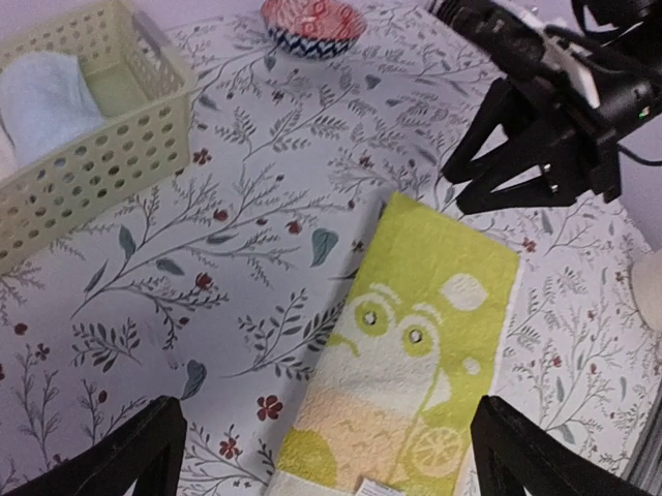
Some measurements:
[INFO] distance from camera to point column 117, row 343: 19cm.
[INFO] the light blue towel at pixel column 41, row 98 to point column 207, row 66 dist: 18cm.
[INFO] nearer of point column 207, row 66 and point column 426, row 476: Point column 426, row 476.
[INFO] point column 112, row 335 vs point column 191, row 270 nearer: Point column 112, row 335.
